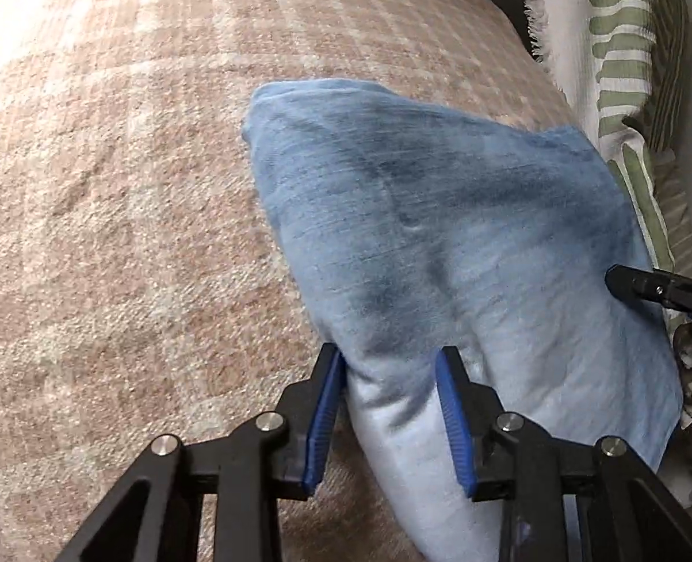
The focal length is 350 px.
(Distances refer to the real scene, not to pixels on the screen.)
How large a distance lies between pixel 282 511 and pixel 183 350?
6.7 cm

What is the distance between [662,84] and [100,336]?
1053 mm

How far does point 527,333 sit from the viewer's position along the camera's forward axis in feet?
0.480

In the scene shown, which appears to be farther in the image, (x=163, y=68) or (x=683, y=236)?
(x=683, y=236)

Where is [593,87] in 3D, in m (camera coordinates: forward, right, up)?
(0.397, 0.385, 0.308)

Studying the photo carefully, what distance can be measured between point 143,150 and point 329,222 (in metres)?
0.091

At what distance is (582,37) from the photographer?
36.6 cm

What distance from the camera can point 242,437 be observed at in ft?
0.246

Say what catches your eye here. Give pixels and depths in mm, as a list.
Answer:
- folded light-blue denim pants [445, 245]: 143 mm
- tan plaid cover [100, 192]: 116 mm

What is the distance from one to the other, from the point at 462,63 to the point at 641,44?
385 millimetres

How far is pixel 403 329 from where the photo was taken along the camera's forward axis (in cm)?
12.3

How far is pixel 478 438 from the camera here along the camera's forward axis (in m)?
0.074

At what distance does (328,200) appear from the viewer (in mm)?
125

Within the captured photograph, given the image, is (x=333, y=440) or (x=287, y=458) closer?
(x=287, y=458)

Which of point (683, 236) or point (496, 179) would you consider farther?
point (683, 236)

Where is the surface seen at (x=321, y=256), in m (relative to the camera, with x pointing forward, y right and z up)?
(0.122, -0.008, 0.008)

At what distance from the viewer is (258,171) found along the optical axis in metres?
0.137

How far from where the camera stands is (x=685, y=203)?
0.683 meters
